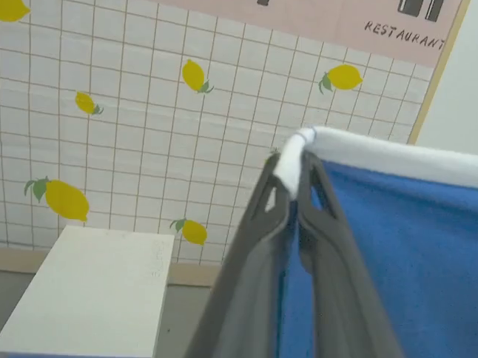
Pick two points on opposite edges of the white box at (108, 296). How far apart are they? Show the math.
Real size ~ 22.1 cm
Edges: (26, 289), (163, 302)
Size in the image = sqrt((163 - 26)**2 + (302 - 289)**2) = 138 px
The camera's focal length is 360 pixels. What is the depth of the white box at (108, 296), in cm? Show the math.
Distance = focal length * real size / size in the image = 360 * 22.1 / 138 = 57.7 cm
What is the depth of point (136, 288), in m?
0.629
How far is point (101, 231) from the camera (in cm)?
74.1
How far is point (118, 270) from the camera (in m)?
0.658
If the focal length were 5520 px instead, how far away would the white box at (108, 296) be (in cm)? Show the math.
Distance = focal length * real size / size in the image = 5520 * 22.1 / 138 = 884.0 cm
